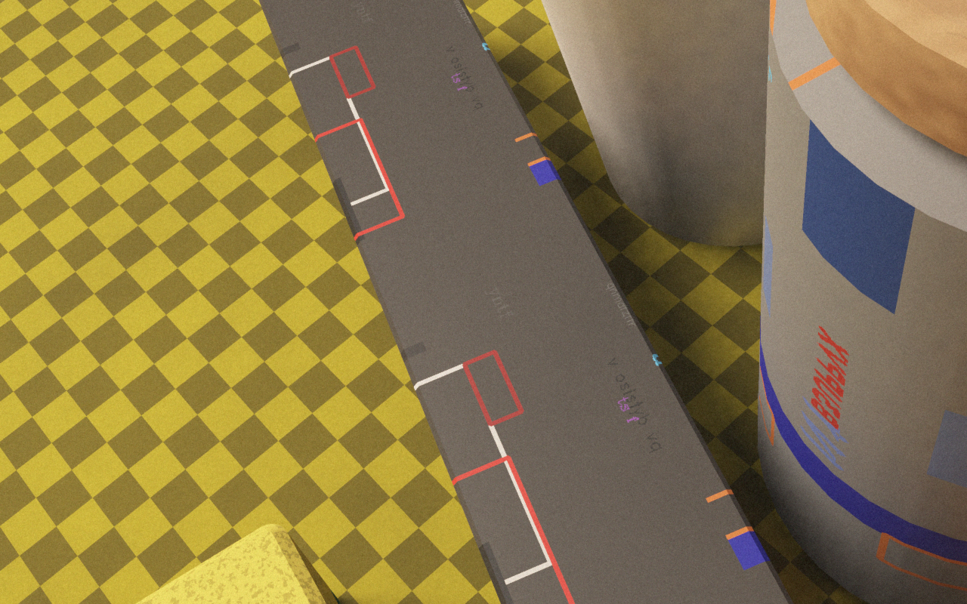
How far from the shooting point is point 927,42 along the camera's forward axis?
11.2 centimetres

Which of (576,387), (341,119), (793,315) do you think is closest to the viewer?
(793,315)

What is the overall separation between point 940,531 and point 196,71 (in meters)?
0.21

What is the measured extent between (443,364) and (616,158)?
72 millimetres

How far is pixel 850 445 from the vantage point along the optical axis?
6.80 inches

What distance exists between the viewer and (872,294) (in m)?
0.14

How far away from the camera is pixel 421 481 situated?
0.797ft

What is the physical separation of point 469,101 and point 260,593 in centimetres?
9.4

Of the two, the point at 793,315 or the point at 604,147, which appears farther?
the point at 604,147

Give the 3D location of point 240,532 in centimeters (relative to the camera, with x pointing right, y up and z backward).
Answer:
(-4.7, -4.5, -24.4)

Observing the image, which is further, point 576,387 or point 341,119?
point 341,119

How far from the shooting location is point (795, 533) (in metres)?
0.22

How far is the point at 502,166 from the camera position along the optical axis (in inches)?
8.64

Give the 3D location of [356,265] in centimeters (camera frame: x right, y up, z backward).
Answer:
(-2.8, 0.8, -27.4)

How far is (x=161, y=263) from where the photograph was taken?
0.28 meters

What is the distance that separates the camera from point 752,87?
20.8 cm

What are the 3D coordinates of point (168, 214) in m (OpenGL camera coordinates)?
(-0.073, 0.020, -0.291)

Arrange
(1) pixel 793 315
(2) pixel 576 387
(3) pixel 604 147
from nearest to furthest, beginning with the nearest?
(1) pixel 793 315
(2) pixel 576 387
(3) pixel 604 147

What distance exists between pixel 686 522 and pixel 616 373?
0.087ft

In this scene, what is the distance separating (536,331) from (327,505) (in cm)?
6.8

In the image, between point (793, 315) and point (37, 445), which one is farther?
point (37, 445)

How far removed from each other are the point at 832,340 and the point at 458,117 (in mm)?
93

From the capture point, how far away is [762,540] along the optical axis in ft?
0.74
